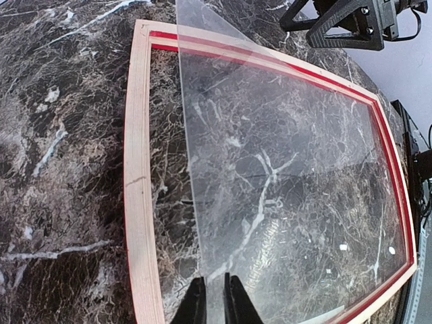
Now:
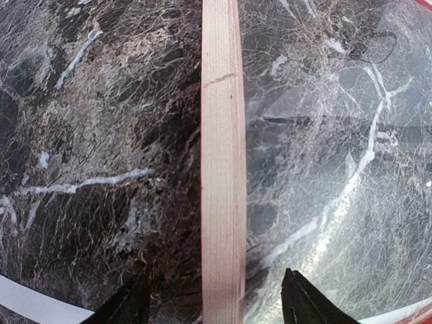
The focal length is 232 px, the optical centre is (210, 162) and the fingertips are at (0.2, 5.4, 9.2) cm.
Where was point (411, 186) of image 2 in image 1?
[297, 232]
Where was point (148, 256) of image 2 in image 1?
[115, 299]
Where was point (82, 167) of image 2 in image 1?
[61, 239]
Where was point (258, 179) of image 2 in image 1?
[181, 242]
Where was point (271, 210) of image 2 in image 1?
[193, 261]
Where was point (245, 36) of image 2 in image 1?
[169, 143]
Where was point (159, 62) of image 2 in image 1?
[111, 163]
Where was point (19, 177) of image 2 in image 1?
[5, 246]
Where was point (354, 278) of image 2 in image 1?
[262, 300]
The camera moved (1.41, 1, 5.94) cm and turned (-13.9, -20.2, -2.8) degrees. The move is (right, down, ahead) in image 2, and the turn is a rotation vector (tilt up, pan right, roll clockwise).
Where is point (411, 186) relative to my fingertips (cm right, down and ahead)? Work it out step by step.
Match in image 1: (297, 232)
Lens distortion: too large to triangulate
Depth by eye ≈ 11.4 cm
Right of the camera ≈ 13.5 cm
Down from the camera ≈ 1.6 cm
From the fingertips = (right, down, depth) − fingertips = (13.5, 1.6, 11.4) − (0.2, 5.4, 9.2) = (13.3, -3.8, 2.2) cm
Between the fingers? no
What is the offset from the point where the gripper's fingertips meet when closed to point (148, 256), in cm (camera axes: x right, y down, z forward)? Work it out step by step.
Match in image 1: (115, 299)
Lens distortion: too large to triangulate
Depth by eye ≈ 10.3 cm
Right of the camera ≈ -3.0 cm
Down from the camera ≈ 4.5 cm
From the fingertips = (right, down, depth) − fingertips = (-3.0, 4.5, 10.3) − (0.2, 5.4, 9.2) = (-3.2, -0.9, 1.1) cm
Between the fingers? maybe
